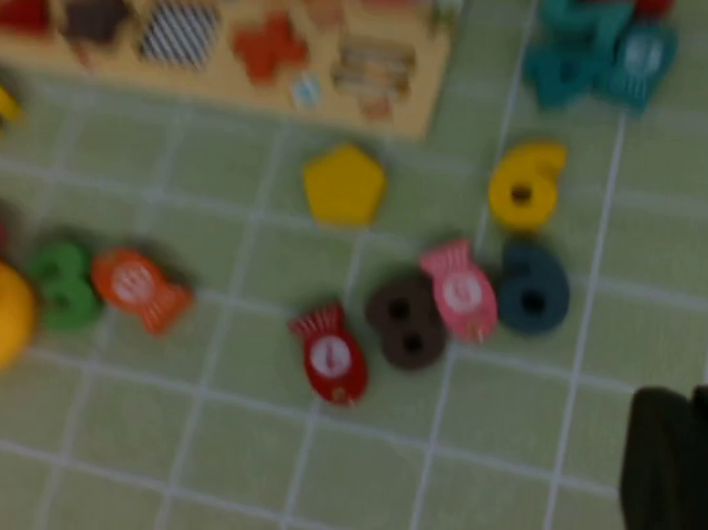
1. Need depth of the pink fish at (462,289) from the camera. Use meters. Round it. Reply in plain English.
From where the picture was taken, the pink fish at (462,289) is about 0.34m away.
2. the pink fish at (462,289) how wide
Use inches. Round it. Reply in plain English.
The span of the pink fish at (462,289) from edge to edge is 1in.
